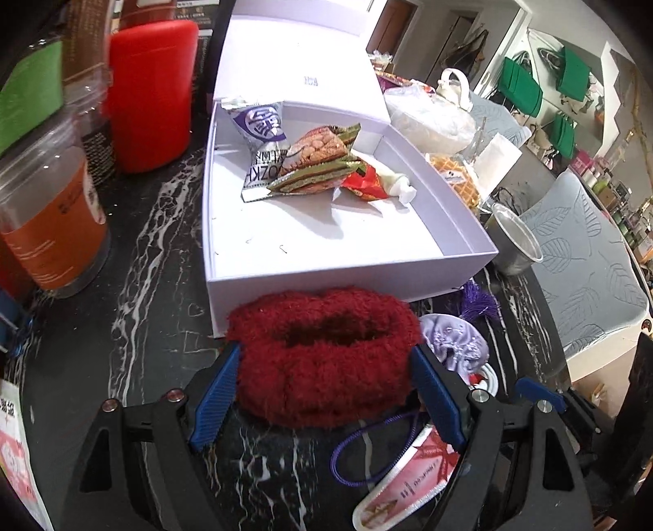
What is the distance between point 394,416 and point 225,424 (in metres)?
0.10

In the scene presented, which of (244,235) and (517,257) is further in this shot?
(517,257)

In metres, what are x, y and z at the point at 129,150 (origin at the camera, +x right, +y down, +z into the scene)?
(-0.181, -0.116, 0.156)

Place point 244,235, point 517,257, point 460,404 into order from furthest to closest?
point 517,257, point 244,235, point 460,404

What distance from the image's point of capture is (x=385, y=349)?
0.355ft

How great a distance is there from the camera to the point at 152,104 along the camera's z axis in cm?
13.7

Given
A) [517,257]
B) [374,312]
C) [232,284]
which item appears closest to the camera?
[232,284]

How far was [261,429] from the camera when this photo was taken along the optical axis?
114 millimetres

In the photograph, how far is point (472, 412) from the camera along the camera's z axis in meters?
0.07

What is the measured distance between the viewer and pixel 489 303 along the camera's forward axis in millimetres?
212

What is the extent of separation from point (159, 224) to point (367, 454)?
21.7 cm

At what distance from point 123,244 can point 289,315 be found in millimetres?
148

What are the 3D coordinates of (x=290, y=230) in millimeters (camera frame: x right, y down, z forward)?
(-27, -36, 193)

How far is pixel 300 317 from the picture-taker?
10.8cm

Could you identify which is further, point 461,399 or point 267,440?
point 267,440

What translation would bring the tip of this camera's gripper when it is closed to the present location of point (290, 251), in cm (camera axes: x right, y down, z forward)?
(-2.5, -5.3, 5.1)

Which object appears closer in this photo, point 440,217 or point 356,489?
point 356,489

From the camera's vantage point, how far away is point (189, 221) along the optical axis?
0.570 ft

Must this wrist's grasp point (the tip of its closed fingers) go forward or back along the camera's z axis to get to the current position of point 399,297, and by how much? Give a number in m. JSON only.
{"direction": "forward", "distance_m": 0.043}

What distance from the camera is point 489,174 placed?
316 millimetres

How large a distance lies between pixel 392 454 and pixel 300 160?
0.729 feet

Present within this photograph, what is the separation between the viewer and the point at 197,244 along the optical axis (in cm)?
16.5

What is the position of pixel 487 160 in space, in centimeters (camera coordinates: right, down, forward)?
(26.0, -18.5, 30.7)

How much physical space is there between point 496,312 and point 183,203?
314mm

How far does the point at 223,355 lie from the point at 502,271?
1.013 ft

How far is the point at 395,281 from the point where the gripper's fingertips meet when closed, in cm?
5.6

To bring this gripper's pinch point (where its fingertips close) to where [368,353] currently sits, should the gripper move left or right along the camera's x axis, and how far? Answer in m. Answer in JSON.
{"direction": "right", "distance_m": 0.019}
